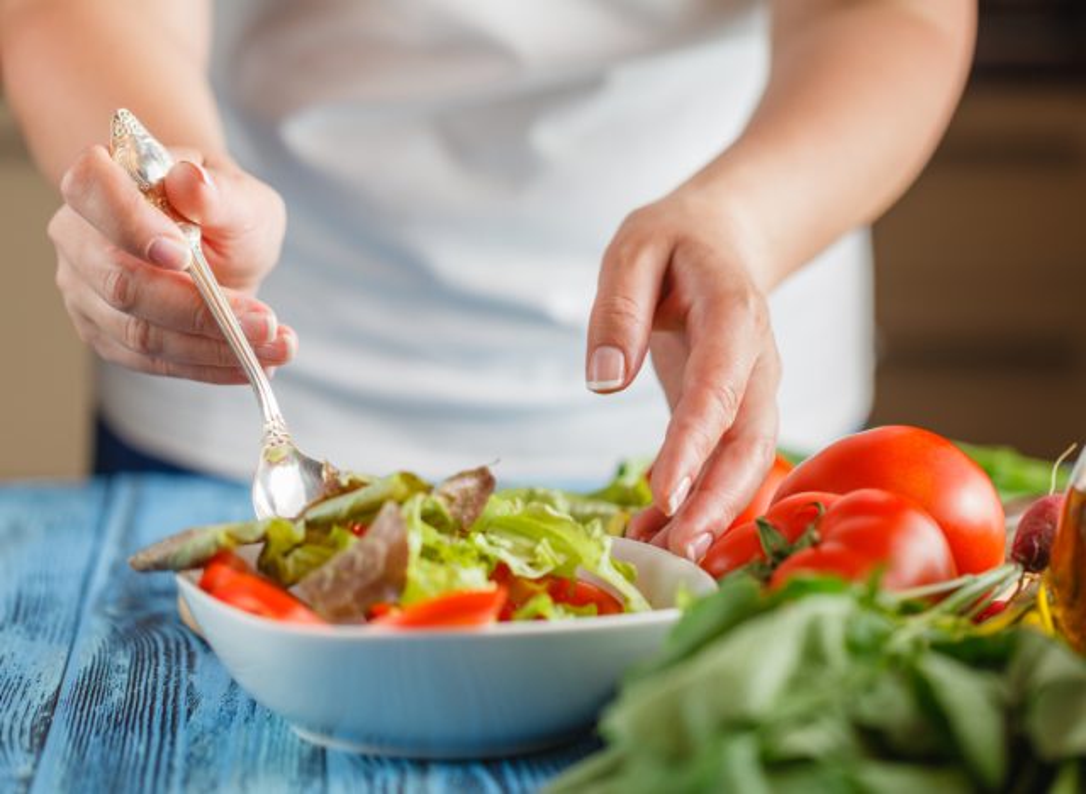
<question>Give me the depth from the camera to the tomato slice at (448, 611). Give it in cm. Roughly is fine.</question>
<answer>80 cm</answer>
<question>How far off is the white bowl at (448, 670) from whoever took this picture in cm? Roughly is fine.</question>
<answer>78 cm</answer>
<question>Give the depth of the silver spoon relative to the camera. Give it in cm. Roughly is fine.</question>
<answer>101 cm</answer>
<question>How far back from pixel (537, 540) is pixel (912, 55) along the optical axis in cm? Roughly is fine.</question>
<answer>37 cm</answer>
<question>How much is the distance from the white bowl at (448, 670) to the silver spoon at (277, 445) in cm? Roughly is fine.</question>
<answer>25 cm</answer>
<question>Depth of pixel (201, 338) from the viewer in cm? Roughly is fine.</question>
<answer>106 cm</answer>
